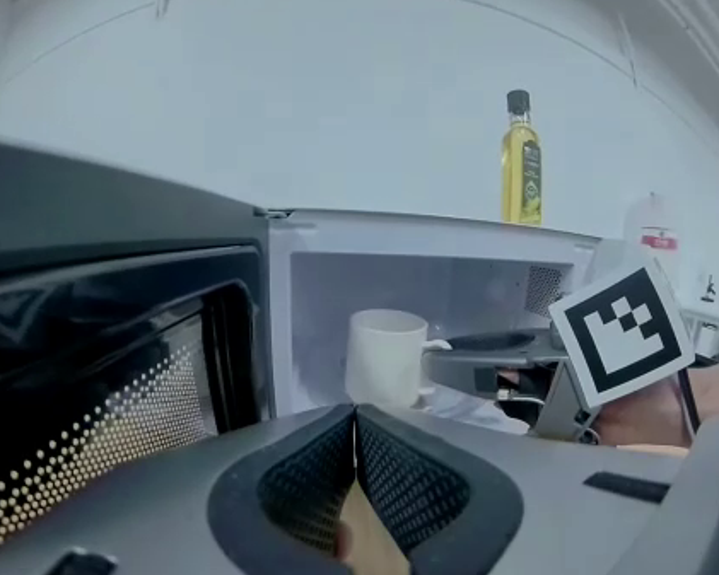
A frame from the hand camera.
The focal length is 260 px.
(1) How far off is the spot at pixel (207, 309) from whoever took this picture, in m? Return JSON.
Solution: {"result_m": 0.113}
(2) Kindly provide the distance between the spot at pixel (438, 321) and the spot at pixel (320, 331). [m] Return JSON.
Solution: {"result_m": 0.226}
(3) Estimate the camera's range to the spot at pixel (342, 340). [m] Return JSON.
Solution: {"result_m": 0.458}
(4) Tell me which of the spot at pixel (229, 168) and the spot at pixel (224, 253) is more distant from the lens. Return JSON.
Solution: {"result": "spot at pixel (229, 168)"}
(5) From the camera, how far is the spot at pixel (320, 331), in m? Return JSON.
Solution: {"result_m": 0.455}
